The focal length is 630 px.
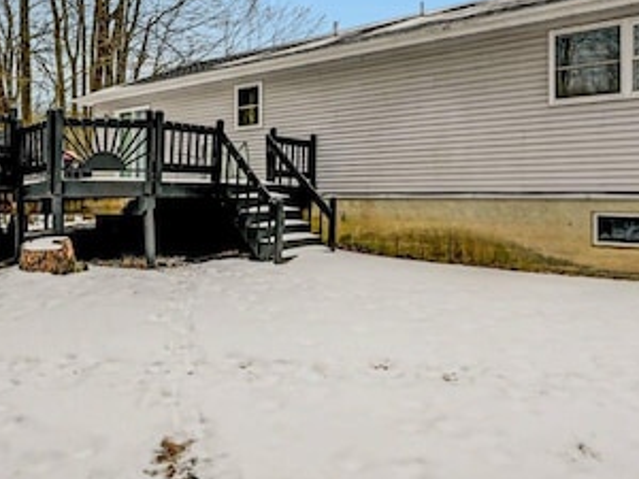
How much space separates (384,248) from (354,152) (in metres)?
1.73

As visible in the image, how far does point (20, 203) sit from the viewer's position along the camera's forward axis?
9463 mm

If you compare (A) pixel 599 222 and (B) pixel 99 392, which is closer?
(B) pixel 99 392

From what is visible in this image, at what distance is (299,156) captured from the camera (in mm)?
11203

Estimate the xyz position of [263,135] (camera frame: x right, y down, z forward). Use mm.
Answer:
(-1102, -2031, 12074)

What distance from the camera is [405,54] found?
9.99 m

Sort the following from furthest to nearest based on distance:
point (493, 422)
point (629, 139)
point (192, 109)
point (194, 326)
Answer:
point (192, 109) → point (629, 139) → point (194, 326) → point (493, 422)

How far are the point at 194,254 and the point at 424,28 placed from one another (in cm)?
507

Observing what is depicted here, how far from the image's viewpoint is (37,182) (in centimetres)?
892

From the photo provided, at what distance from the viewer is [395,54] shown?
33.1ft

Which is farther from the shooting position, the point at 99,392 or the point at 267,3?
the point at 267,3

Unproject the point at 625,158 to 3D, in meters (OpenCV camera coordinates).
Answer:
(3.84, -1.04, 8.02)

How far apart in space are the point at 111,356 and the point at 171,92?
9987 mm

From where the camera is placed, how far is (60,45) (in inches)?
800

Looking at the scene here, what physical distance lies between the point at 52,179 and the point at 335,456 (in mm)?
6376

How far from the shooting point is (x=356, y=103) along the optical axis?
10703 millimetres

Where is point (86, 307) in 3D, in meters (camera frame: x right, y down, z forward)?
(-2.34, 0.67, 6.37)

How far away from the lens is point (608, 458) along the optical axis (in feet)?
10.7

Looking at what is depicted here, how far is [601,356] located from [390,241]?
5.55m

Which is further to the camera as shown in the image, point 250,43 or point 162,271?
point 250,43

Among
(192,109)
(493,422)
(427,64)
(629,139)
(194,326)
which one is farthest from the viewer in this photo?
(192,109)

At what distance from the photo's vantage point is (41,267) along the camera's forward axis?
785 cm

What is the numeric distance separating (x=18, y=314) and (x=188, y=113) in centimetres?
824
